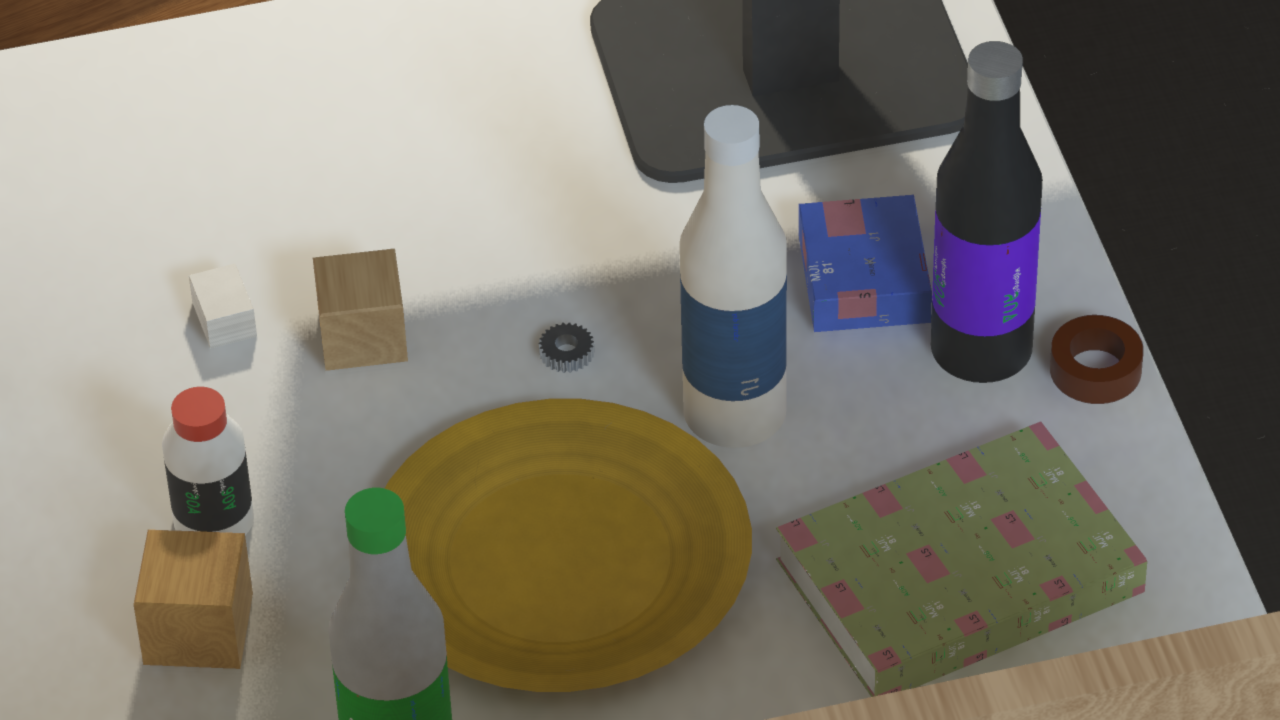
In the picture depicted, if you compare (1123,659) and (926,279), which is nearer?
(1123,659)

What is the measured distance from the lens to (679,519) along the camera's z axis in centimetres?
255.6

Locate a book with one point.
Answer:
(960,561)

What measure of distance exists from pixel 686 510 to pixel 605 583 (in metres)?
0.07

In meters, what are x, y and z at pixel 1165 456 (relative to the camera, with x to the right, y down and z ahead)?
(0.302, 0.055, 2.590)

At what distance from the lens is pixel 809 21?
2751 millimetres

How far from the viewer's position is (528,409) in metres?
2.60

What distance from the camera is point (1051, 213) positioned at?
2725 millimetres

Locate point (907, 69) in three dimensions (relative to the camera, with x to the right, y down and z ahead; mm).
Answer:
(166, -180, 2799)

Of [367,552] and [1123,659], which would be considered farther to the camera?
[367,552]

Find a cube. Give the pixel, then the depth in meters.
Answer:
(360, 309), 2.617 meters

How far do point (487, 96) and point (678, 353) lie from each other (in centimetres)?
25.0

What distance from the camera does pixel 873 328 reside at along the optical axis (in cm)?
266.4

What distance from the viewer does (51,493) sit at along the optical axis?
101.99 inches

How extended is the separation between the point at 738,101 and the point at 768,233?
299 mm

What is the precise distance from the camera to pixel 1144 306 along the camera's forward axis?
12.456ft

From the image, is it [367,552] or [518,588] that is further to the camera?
[518,588]

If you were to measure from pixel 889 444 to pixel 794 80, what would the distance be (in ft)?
0.96

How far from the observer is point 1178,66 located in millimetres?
3994
